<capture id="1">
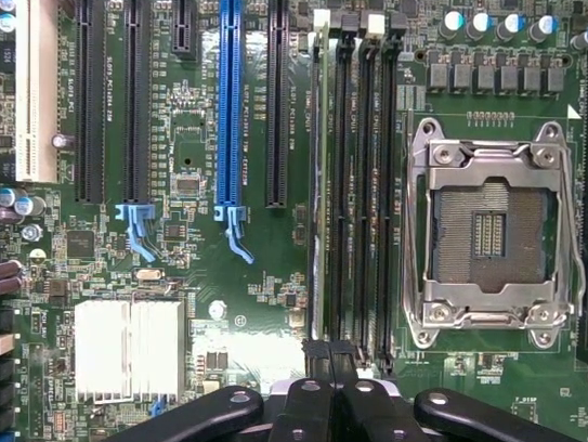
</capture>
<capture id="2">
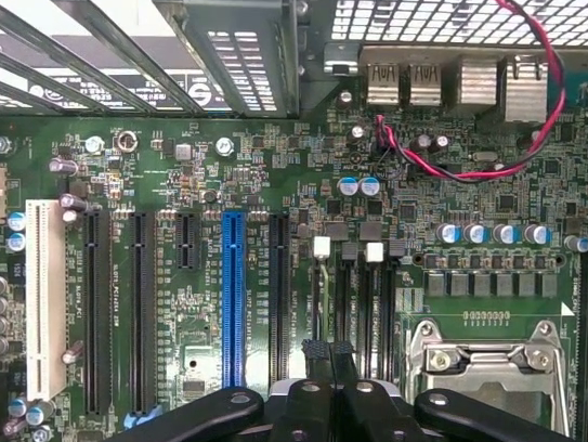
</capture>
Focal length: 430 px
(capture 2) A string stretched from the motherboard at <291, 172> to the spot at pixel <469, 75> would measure 8.3 centimetres.
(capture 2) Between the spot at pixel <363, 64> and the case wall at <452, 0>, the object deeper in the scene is the spot at pixel <363, 64>.
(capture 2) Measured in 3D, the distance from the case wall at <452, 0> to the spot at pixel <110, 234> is 16.3 centimetres.
